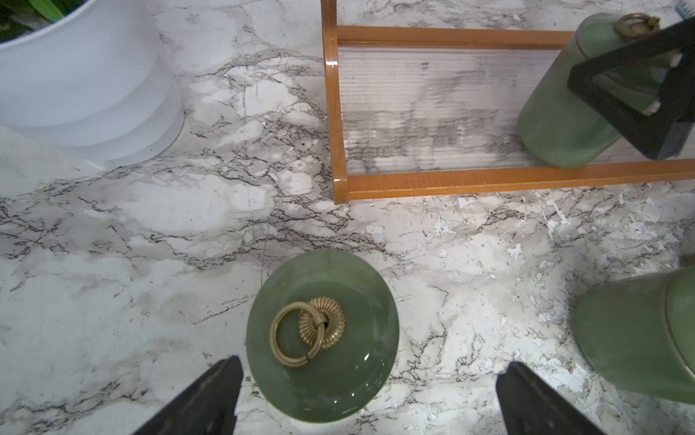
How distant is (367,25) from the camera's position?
12.75 inches

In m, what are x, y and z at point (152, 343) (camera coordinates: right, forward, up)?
(-0.136, 0.205, -0.083)

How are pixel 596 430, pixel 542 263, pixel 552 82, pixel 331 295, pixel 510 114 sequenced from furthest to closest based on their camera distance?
pixel 510 114 → pixel 542 263 → pixel 552 82 → pixel 331 295 → pixel 596 430

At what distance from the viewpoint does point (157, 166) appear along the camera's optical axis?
0.252m

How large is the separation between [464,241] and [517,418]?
0.553ft

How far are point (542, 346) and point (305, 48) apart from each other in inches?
13.87

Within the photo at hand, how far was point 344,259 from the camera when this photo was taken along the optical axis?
0.145 metres

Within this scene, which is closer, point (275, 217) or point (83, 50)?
point (83, 50)

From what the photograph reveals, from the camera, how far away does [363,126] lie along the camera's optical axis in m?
0.269

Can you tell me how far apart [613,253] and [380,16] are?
345mm

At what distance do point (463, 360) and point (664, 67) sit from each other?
221 mm

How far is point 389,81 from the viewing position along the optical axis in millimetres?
291

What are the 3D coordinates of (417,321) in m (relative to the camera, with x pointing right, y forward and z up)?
(0.056, 0.213, -0.077)

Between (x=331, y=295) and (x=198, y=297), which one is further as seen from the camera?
(x=198, y=297)

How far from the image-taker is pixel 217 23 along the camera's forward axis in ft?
1.033

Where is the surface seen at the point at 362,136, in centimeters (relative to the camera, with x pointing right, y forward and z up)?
(1.6, 26.5, 7.4)

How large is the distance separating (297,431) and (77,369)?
0.153 metres

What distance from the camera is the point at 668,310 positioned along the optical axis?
145mm

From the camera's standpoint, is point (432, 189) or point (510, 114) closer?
point (432, 189)

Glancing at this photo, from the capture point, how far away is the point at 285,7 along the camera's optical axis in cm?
32.9

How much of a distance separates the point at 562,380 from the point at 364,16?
0.396 metres

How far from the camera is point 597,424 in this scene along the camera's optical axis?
191 millimetres

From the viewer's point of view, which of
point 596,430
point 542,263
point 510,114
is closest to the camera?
point 596,430
